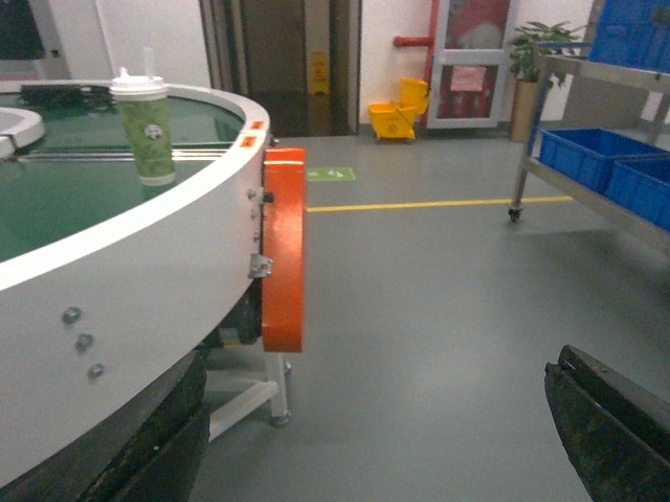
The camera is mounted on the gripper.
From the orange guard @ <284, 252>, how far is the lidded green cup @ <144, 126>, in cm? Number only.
34.3
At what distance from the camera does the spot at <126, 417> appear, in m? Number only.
0.075
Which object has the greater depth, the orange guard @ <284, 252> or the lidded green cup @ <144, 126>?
orange guard
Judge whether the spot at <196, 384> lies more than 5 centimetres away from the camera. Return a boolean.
true
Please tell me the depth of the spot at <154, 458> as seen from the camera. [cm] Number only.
7.7
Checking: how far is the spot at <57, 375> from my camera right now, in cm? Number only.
48.1
